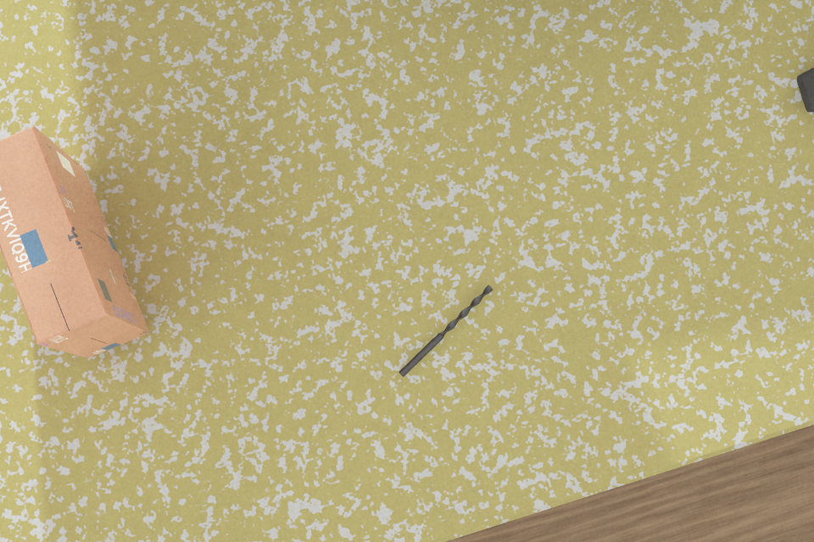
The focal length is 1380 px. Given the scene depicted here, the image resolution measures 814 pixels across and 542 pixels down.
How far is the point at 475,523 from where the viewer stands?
58.0cm

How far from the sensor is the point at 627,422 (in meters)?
0.58

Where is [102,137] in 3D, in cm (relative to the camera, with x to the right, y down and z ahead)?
(-13.3, -5.8, 60.1)

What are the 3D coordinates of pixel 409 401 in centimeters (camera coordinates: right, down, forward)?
(0.1, 5.6, 58.6)

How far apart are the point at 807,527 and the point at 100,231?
1.11m

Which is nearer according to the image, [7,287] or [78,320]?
[78,320]

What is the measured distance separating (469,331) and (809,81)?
182mm

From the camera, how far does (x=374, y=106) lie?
1.976 feet

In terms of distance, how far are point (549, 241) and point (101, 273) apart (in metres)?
0.19

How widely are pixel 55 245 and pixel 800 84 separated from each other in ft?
1.06

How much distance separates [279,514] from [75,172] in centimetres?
16.7

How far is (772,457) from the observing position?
1495 millimetres

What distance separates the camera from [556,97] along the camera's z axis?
603mm

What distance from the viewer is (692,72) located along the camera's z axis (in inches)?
23.78

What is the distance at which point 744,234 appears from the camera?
23.43 inches

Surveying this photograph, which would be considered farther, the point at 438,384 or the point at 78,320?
the point at 438,384

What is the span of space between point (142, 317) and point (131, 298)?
0.046ft

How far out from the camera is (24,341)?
0.59 meters

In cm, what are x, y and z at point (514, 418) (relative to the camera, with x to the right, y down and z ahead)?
(4.6, 6.3, 58.5)

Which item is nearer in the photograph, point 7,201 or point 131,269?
point 7,201

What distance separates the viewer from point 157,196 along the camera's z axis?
59.7 centimetres
